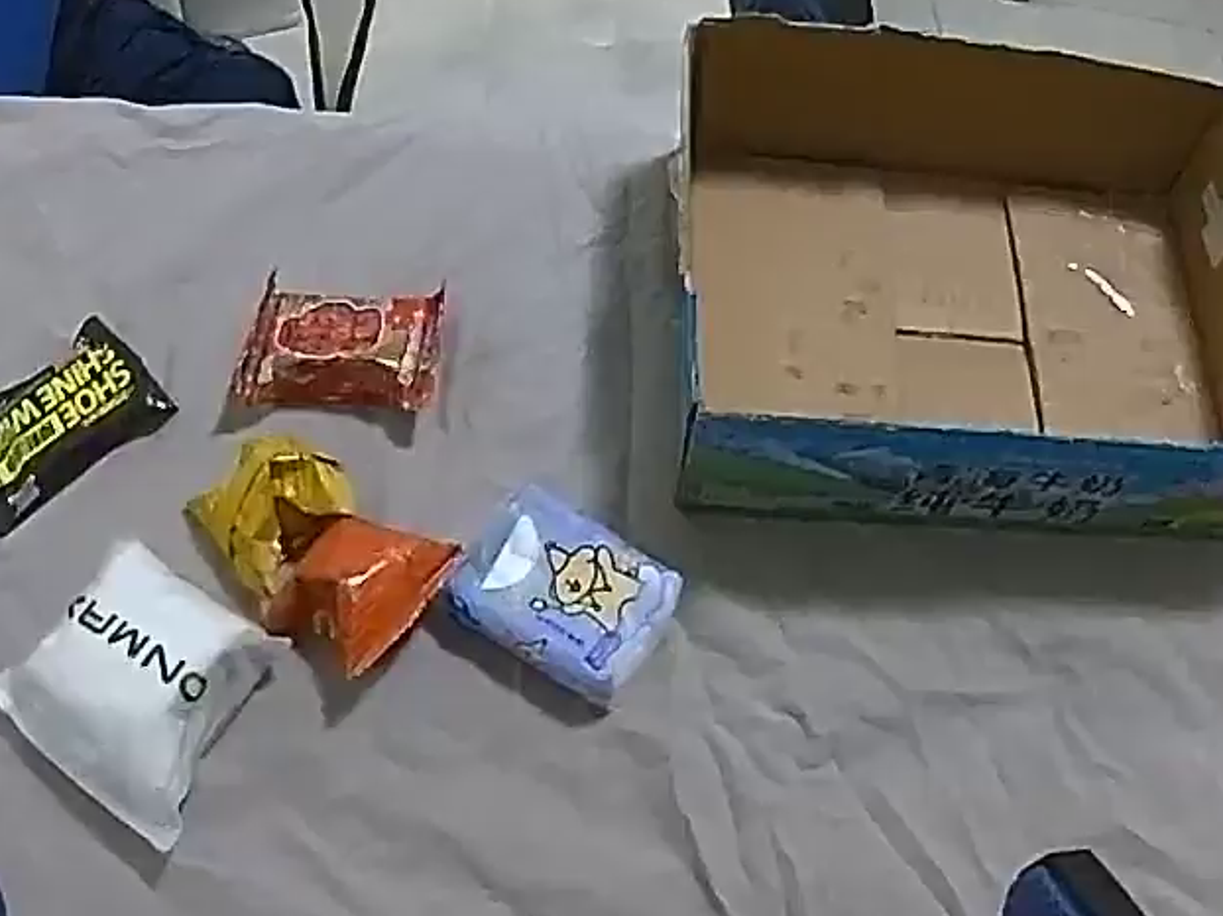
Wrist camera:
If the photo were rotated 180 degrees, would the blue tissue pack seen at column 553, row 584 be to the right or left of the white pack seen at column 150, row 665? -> Left
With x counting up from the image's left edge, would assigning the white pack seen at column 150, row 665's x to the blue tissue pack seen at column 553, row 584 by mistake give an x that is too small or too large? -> Too small
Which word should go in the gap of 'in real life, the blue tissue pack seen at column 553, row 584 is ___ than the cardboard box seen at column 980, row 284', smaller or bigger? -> Smaller
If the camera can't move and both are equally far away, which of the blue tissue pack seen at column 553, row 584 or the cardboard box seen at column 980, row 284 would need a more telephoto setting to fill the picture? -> The blue tissue pack
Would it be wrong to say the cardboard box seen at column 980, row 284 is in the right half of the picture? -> No
